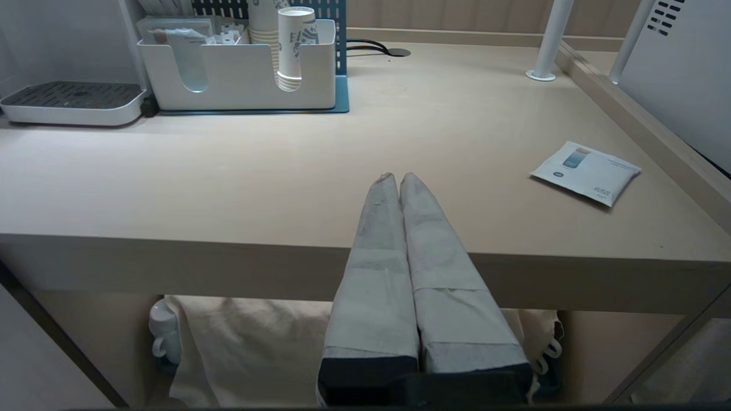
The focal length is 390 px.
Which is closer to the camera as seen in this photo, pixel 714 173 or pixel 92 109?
pixel 714 173

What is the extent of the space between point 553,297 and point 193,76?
0.571m

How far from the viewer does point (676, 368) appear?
27.88 inches

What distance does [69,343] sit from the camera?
0.543 metres

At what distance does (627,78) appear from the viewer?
0.664 metres

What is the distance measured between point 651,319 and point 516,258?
0.289m

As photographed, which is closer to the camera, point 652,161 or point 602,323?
point 652,161

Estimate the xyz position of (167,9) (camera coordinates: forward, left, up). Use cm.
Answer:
(56.9, 29.3, 28.9)

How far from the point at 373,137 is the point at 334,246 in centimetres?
22.9

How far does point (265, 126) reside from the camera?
1.909ft

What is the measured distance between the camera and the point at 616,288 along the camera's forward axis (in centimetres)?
42.2

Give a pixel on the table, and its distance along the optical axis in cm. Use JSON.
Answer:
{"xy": [222, 185], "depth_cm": 46.5}

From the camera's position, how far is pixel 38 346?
52.6cm

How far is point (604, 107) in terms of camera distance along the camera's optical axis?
0.656m

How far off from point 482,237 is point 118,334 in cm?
60.7

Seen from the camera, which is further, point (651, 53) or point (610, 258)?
point (651, 53)

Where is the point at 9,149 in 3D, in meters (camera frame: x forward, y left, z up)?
(0.522, 0.484, 0.076)

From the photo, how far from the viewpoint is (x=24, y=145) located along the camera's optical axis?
531 millimetres
